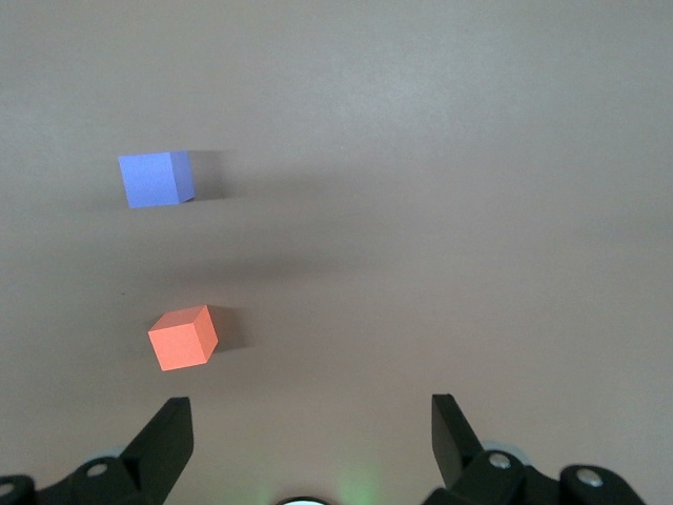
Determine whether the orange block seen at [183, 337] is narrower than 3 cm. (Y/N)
N.
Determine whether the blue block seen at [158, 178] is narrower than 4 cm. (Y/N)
N.
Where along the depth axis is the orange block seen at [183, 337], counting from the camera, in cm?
Approximately 52.6 cm.
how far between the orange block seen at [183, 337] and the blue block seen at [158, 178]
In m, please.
Approximately 0.204 m.
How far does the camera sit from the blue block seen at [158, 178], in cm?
Approximately 46.5 cm.
